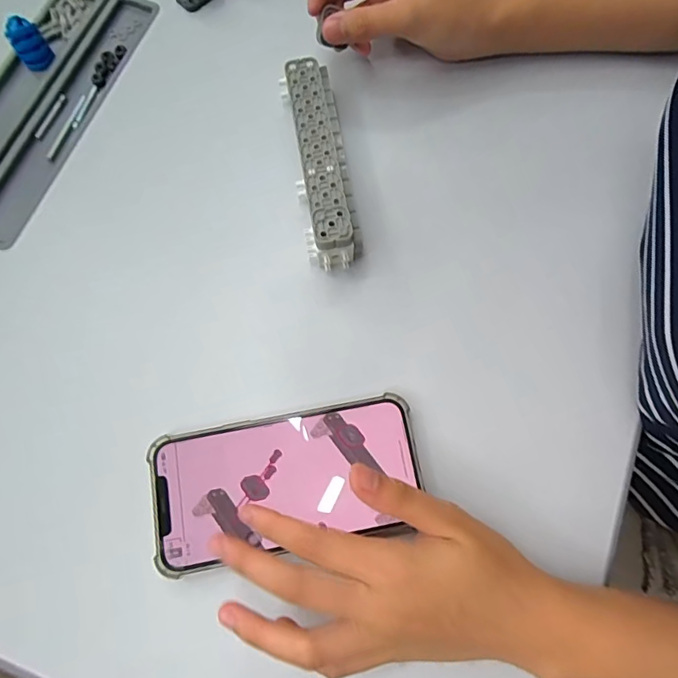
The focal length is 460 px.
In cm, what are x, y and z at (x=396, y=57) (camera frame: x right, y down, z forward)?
(4.7, -22.9, 37.1)

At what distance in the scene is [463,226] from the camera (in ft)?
1.10

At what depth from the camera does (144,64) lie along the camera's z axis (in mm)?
377

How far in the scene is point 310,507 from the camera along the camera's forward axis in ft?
0.92

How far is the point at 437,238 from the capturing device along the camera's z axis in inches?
13.08

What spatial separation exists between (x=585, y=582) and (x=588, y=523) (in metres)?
0.03

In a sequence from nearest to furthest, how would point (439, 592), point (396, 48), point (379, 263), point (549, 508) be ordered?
1. point (439, 592)
2. point (549, 508)
3. point (379, 263)
4. point (396, 48)

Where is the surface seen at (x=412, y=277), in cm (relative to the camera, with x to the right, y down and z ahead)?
(5.2, -4.4, 32.7)

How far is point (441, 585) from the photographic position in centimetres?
22.5

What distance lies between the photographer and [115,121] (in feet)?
1.21

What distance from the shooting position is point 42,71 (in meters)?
0.38

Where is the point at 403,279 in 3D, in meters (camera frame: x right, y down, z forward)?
(0.046, -0.042, 0.326)

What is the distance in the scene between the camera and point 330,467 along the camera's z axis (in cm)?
28.4

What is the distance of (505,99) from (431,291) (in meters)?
0.17

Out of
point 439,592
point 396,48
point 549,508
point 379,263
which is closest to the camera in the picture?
point 439,592

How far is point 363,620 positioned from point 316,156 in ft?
0.92

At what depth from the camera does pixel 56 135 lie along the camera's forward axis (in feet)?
1.19

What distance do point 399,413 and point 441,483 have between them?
5.3 centimetres

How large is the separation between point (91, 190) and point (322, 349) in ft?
0.72

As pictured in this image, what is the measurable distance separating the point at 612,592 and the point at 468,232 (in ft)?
0.78

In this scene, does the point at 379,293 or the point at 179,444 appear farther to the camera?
the point at 379,293

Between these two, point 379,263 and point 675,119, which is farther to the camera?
point 379,263

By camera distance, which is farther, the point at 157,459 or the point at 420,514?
the point at 157,459
